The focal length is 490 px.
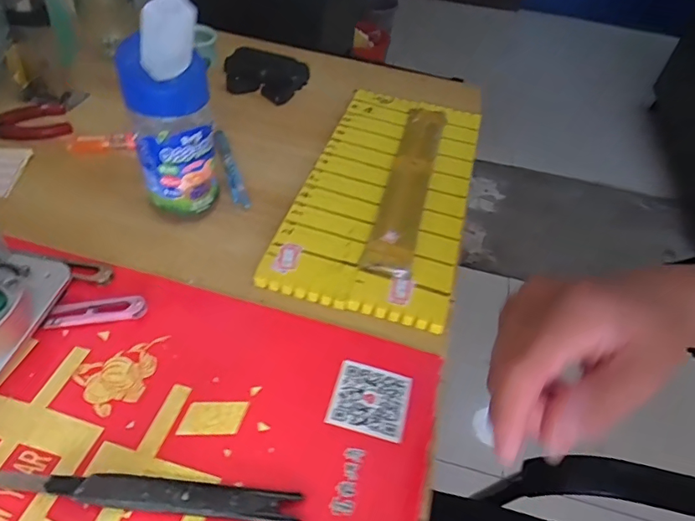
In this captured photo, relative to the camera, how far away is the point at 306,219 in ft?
1.488

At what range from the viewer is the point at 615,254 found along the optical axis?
151.7 cm

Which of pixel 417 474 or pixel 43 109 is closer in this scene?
pixel 417 474

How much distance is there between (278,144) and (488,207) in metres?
1.088

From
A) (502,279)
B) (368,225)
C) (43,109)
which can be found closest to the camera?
(368,225)

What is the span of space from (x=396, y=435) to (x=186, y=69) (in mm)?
307

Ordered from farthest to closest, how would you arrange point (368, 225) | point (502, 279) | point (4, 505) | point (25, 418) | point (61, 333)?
1. point (502, 279)
2. point (368, 225)
3. point (61, 333)
4. point (25, 418)
5. point (4, 505)

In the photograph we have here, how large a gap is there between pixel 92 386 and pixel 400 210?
0.294 meters

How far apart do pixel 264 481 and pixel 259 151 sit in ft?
1.157

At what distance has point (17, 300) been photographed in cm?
32.3

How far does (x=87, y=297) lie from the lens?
384 mm

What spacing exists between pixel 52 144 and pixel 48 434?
32.5cm

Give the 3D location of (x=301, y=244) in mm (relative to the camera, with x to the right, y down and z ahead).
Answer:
(-41, -15, 432)

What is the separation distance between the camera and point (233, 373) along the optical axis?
350mm

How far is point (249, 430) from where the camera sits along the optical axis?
1.057 feet

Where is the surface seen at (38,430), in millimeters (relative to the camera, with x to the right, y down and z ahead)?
(-194, 106, 305)

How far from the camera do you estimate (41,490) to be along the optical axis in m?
0.278

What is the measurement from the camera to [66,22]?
57.9 cm

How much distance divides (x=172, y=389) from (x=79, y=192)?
249mm

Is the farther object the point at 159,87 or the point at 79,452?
the point at 159,87

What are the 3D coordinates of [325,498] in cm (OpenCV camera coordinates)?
(-1.3, 14.5, 29.6)

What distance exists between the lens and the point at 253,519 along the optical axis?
280 mm

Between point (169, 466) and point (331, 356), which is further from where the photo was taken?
point (331, 356)
